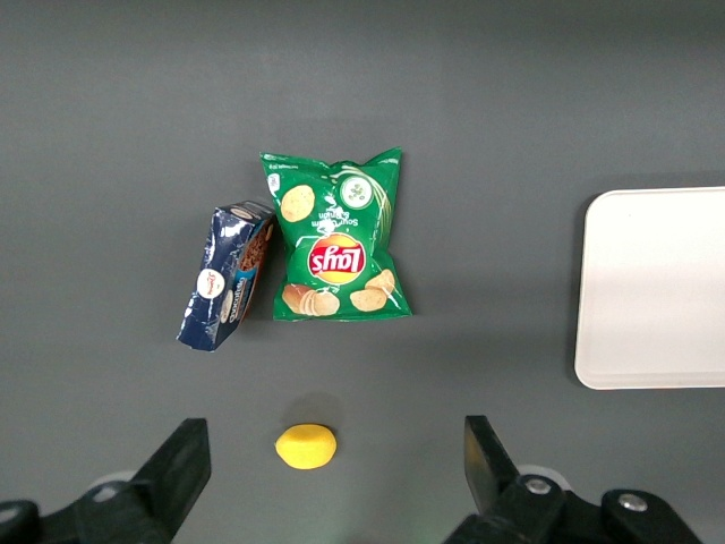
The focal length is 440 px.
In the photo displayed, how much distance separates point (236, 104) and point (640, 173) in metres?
0.488

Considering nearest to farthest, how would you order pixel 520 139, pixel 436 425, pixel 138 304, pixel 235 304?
1. pixel 235 304
2. pixel 520 139
3. pixel 138 304
4. pixel 436 425

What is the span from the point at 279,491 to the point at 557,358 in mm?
434

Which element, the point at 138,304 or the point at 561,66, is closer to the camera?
the point at 561,66

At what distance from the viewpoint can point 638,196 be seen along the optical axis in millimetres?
527

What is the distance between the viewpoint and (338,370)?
0.588 meters

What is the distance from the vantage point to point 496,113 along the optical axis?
1.673 ft

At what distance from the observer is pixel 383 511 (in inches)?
25.24

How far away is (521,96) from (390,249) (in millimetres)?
234

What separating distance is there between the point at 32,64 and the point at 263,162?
0.289 meters

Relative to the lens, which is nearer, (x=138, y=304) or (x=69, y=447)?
(x=138, y=304)

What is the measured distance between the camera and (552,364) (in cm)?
58.4

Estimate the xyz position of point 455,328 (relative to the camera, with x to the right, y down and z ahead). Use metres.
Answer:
(0.117, 0.065, 0.572)

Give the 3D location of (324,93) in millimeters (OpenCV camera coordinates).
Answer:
(-47, -213, 506)

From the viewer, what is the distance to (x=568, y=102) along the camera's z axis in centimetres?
50.7

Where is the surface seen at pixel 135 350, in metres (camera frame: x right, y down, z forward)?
(-0.306, 0.097, 0.580)

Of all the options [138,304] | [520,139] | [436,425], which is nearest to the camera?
[520,139]

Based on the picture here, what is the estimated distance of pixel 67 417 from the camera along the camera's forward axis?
604 mm

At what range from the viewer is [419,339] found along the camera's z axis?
1.891 feet

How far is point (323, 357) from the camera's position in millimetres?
584

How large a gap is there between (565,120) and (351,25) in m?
0.269

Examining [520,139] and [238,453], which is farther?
[238,453]

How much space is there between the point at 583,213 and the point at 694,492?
0.448m
